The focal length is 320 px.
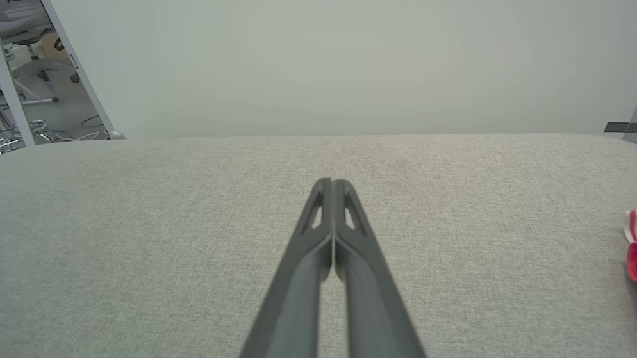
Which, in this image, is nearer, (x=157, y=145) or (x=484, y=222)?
(x=484, y=222)

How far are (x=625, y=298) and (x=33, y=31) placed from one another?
310.0cm

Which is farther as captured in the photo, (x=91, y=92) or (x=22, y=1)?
(x=22, y=1)

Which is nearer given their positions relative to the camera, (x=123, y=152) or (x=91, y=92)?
(x=123, y=152)

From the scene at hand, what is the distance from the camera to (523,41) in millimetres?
499

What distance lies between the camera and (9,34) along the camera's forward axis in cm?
197.2

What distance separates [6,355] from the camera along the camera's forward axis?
9.10 inches

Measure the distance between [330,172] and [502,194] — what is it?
7.09 inches

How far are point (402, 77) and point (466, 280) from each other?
0.439m

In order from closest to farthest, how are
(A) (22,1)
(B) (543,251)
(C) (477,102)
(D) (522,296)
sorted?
1. (D) (522,296)
2. (B) (543,251)
3. (C) (477,102)
4. (A) (22,1)

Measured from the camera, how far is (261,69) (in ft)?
2.111

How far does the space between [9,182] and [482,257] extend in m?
0.614

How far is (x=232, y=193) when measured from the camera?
35.3 centimetres

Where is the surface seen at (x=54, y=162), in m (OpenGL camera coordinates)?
(-0.413, 0.025, -0.482)

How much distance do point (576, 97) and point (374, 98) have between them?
35.5 cm

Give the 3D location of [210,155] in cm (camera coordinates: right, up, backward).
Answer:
(-15.1, 3.3, -43.8)

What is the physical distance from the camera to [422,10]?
508 mm

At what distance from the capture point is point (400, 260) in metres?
0.260

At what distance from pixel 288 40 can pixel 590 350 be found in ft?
1.945

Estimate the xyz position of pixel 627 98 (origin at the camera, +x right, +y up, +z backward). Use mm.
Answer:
(533, 137, -512)

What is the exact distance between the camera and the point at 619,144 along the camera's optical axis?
15.51 inches

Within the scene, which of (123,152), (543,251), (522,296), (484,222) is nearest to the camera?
(522,296)

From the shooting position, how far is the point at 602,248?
0.828ft
